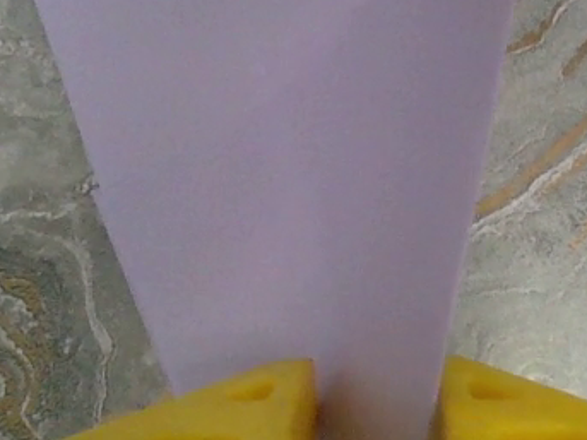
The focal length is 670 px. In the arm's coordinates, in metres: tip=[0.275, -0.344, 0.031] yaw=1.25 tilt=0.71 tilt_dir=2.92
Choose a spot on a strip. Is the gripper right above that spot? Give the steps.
Strip: at (281, 74)
Going straight down, the gripper lands at: (368, 394)
Error right in the image ≈ -0.014 m
Error up in the image ≈ 0.050 m
Image right, in the arm's axes = (cos(yaw), sin(yaw)) = (cos(1.25), sin(1.25)) = (0.315, 0.949)
Image up, in the arm's axes = (-sin(yaw), cos(yaw)) = (-0.949, 0.315)
Move = error right × image right + error up × image up = -0.014 × (0.315, 0.949) + 0.050 × (-0.949, 0.315) = (-0.052, 0.002) m
Target = tip + move = (0.275, -0.344) + (-0.052, 0.002) = (0.223, -0.342) m
Distance to move = √((-0.052)² + 0.002²) = 0.052 m
Lined up (within 0.02 m)? 0.052 ≥ 0.02, so no
